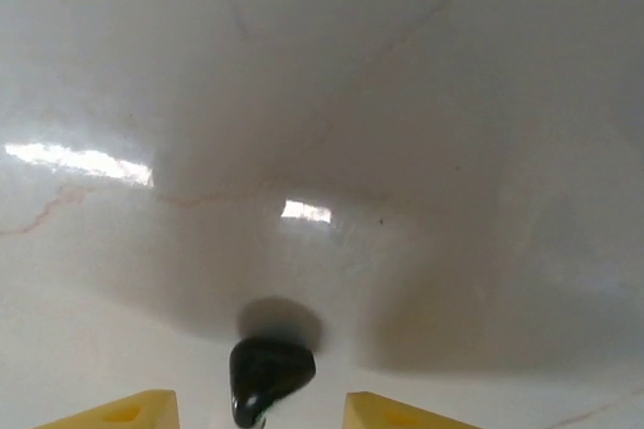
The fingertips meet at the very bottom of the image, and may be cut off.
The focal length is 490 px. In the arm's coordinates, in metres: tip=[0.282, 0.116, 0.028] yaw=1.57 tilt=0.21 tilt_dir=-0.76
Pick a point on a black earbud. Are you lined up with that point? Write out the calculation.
Black earbud: at (269, 378)
Going straight down, the gripper lands at: (262, 402)
Gap right in the picture: about 0.001 m
Gap up in the picture: about 0.005 m
Picture right, in the arm's axes = (cos(yaw), sin(yaw)) = (cos(1.57), sin(1.57)) = (0.001, 1.000)
Picture up, in the arm's axes = (-sin(yaw), cos(yaw)) = (-1.000, 0.001)
Move = gap right * picture right + gap up * picture up = 0.001 * (0.001, 1.000) + 0.005 * (-1.000, 0.001) = (-0.005, 0.001) m
New position = tip + move = (0.282, 0.116) + (-0.005, 0.001) = (0.277, 0.117) m
Length of the move = sqrt((-0.005)^2 + 0.001^2) = 0.005 m
Lined up (within 0.02 m)? 0.005 < 0.02, so yes
